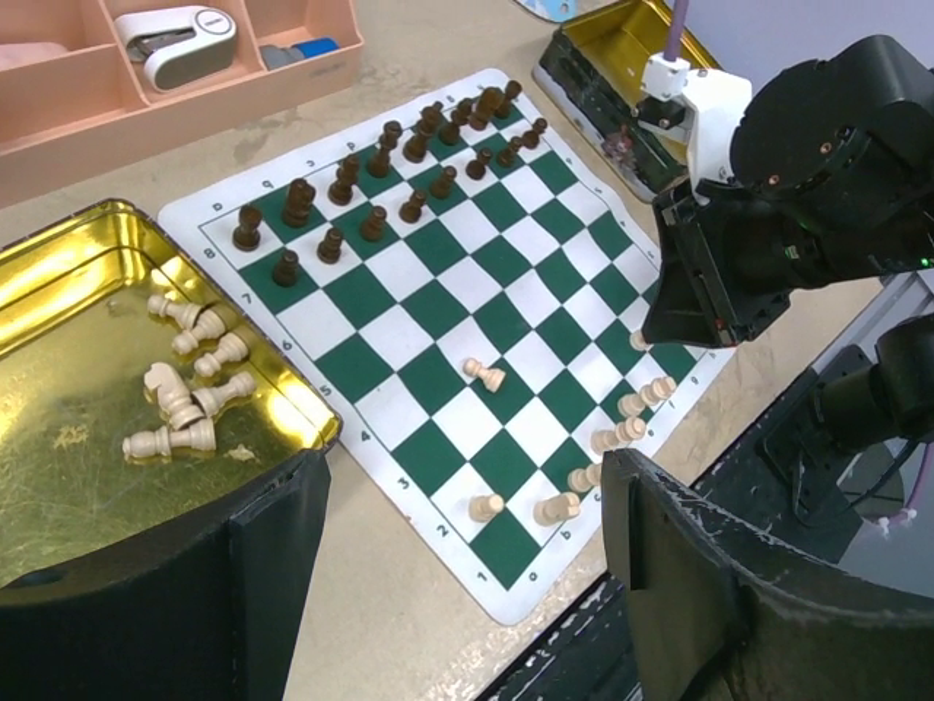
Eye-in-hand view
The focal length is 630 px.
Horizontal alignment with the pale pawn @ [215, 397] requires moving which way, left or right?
Left.
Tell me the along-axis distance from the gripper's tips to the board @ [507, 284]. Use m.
0.28 m.
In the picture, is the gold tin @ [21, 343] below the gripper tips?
No.
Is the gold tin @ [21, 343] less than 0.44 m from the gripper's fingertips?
Yes.
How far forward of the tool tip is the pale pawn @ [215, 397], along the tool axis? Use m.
0.13 m.
